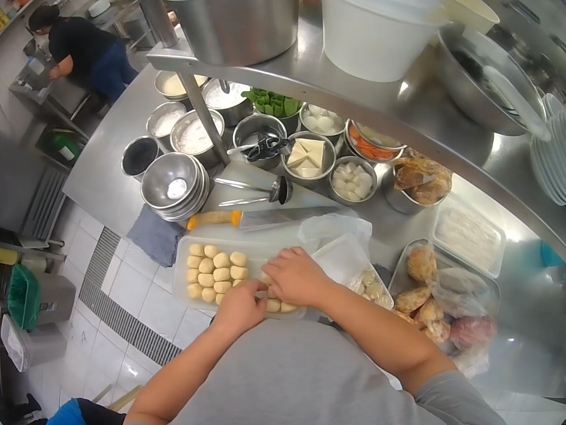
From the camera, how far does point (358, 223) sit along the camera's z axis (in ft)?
1.847

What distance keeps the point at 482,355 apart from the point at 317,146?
2.359 feet

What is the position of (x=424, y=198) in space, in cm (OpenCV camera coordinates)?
(33.5, -3.7, 52.8)

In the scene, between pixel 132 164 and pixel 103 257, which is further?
pixel 103 257

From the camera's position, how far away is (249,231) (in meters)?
0.611

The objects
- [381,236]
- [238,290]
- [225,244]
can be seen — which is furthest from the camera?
[381,236]

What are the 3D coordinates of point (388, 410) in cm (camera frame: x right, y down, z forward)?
(11.9, 21.8, 19.7)

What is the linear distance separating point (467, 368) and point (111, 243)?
1865 mm

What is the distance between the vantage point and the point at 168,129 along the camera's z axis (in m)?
0.669

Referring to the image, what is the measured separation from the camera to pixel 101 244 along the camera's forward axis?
4.364 ft

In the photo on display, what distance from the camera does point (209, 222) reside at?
58.9cm

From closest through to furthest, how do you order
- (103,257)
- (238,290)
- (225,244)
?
(238,290) < (225,244) < (103,257)

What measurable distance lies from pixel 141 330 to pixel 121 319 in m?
0.180

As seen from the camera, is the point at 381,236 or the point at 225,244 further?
the point at 381,236

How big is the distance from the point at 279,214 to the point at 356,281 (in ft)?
0.808

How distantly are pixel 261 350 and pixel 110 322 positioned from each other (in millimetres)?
1445

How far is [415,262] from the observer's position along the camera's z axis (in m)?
0.557

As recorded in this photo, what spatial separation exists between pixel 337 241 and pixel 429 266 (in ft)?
0.789

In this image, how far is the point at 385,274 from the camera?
1.900ft

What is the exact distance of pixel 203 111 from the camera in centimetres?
44.1

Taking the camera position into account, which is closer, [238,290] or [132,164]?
[238,290]

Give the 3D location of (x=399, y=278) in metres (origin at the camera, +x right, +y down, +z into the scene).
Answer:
(0.305, 0.167, 0.588)

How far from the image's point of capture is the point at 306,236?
575 mm
